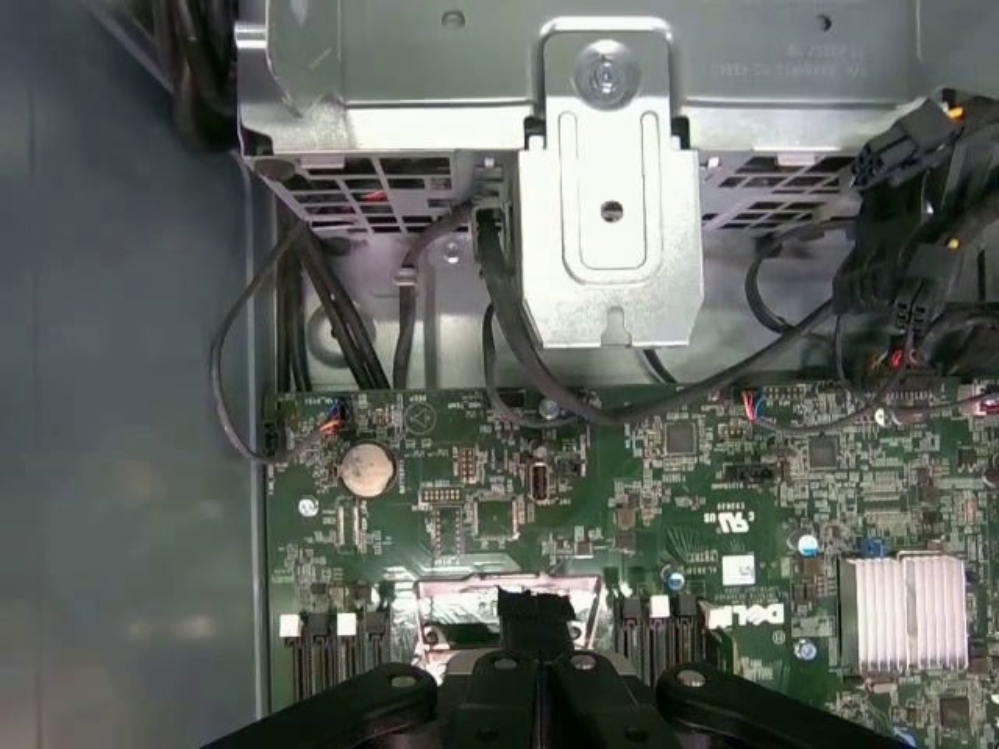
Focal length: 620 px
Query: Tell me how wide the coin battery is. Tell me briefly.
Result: Approximately 2.2 centimeters.
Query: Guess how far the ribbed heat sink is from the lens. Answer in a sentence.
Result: I'd estimate 24.2 centimeters.
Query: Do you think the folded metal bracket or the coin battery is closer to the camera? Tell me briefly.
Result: Should be the folded metal bracket.
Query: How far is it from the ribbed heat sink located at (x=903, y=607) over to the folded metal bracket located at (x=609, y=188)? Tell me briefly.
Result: Just about 20.7 centimeters.
